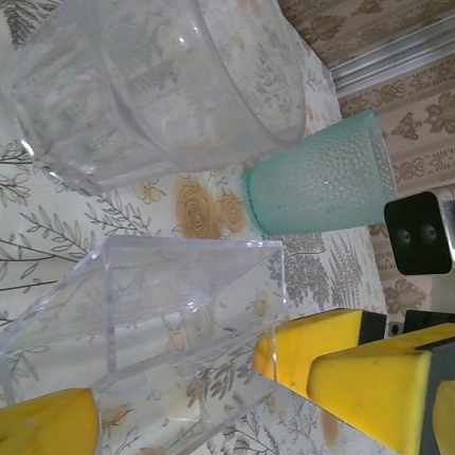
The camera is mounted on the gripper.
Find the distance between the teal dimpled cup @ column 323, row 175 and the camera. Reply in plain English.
Around 265 mm.
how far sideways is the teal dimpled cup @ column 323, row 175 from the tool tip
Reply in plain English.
40 mm to the right, roughly.
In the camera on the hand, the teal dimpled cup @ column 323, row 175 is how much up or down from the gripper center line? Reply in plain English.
It's 2 mm up.
